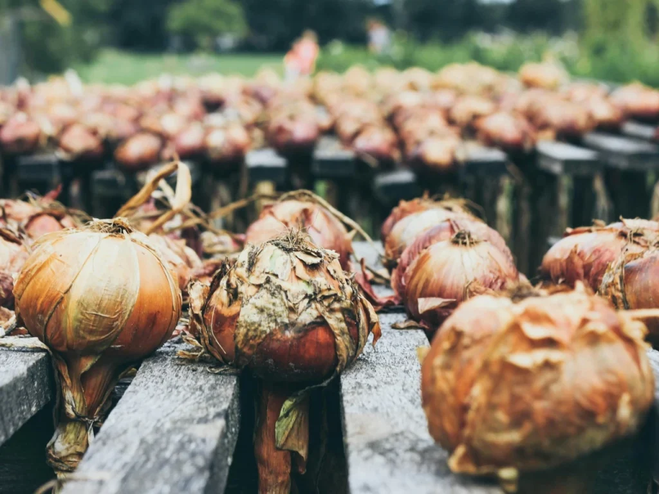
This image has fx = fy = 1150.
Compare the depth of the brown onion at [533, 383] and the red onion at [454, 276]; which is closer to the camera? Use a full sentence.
Of the red onion at [454, 276] and the brown onion at [533, 383], the one nearer the lens is the brown onion.

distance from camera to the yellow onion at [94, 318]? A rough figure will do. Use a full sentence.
By my estimate, the yellow onion at [94, 318] is 0.58 m from the camera.

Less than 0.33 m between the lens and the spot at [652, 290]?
no

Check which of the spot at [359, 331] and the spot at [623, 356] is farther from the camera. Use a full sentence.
When the spot at [359, 331] and the spot at [623, 356] are compared by camera distance, the farther is the spot at [359, 331].

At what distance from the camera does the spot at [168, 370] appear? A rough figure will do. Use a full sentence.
The spot at [168, 370] lies at roughly 0.60 m from the camera.

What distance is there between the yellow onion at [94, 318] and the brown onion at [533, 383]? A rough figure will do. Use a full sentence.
The straight-line distance between the yellow onion at [94, 318] and the brown onion at [533, 383] is 0.23 m.

